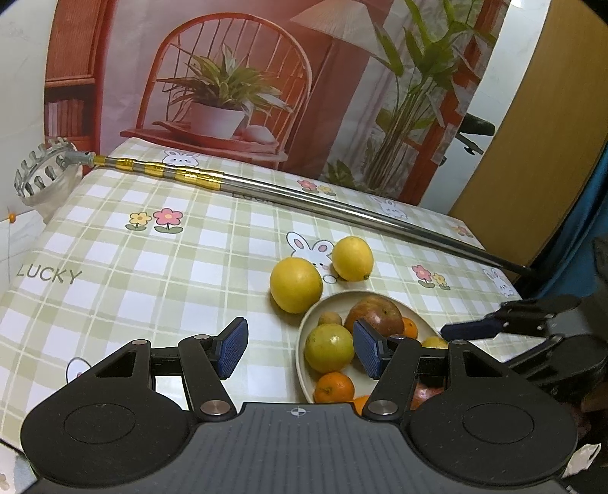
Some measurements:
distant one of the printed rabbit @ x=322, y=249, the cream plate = printed rabbit
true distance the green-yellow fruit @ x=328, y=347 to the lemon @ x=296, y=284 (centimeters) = 7.2
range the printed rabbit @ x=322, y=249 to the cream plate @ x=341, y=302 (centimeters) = 11.5
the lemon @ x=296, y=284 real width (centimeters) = 5.2
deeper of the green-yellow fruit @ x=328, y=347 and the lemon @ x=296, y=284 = lemon
